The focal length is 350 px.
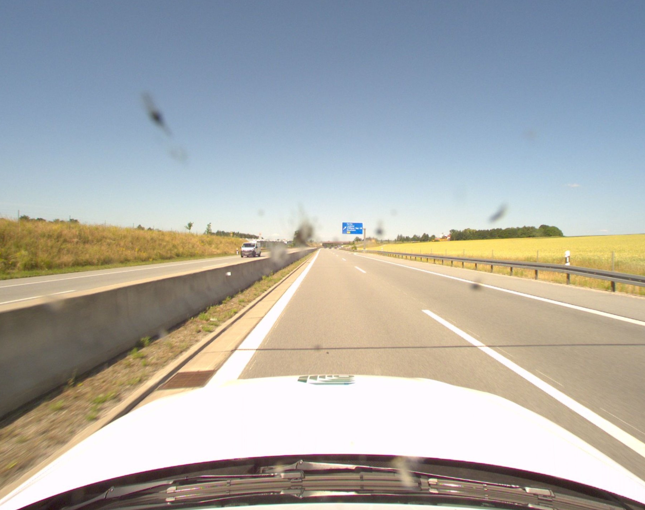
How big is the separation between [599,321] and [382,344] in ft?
15.4

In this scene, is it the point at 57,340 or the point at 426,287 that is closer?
the point at 57,340

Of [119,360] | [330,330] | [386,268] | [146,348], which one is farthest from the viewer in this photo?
[386,268]

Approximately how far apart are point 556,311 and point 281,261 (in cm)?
1771

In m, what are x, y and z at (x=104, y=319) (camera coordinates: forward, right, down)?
(4.70, -2.96, 0.86)

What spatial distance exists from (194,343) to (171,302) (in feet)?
4.90

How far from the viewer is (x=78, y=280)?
14.9 m

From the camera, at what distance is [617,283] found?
13123mm

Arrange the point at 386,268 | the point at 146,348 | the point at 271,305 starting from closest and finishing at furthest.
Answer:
the point at 146,348
the point at 271,305
the point at 386,268

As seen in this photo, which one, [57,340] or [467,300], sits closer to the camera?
[57,340]

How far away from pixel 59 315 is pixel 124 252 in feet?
109

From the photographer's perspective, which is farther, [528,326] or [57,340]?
[528,326]

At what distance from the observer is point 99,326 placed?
456 centimetres

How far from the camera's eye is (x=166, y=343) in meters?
5.36

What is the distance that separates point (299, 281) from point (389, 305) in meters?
7.10

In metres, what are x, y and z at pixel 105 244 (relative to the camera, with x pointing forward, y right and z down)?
(32.39, -20.41, -0.99)

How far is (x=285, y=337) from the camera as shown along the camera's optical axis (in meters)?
5.99

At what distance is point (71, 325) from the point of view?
13.5 feet

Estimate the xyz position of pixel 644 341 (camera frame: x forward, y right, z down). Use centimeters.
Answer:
(534, 492, 130)

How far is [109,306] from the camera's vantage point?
4820mm

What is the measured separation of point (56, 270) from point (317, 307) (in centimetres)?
2262

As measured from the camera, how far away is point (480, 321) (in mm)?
6915

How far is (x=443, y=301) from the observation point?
30.9ft
